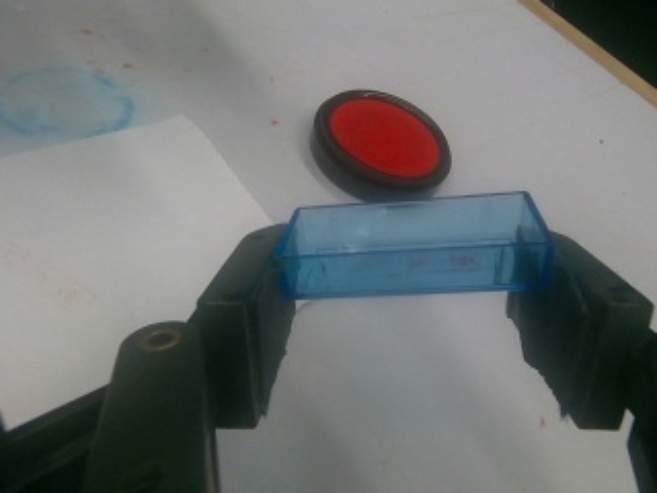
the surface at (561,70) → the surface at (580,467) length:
30.0 centimeters
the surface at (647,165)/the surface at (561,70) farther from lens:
the surface at (561,70)
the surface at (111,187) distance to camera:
17.3 centimeters
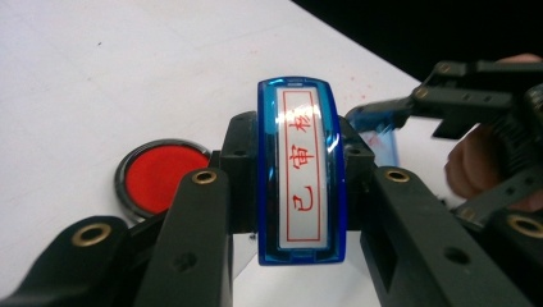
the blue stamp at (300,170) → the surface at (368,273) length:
15.1 centimeters
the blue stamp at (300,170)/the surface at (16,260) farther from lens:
the surface at (16,260)
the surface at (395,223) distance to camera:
6.4 centimeters
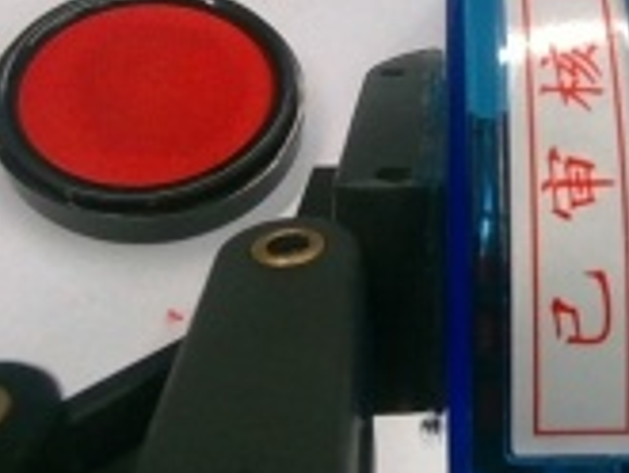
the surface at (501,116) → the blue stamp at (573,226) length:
1.4 centimeters
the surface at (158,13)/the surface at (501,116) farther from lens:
the surface at (158,13)
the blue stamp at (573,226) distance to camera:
7.8 centimeters
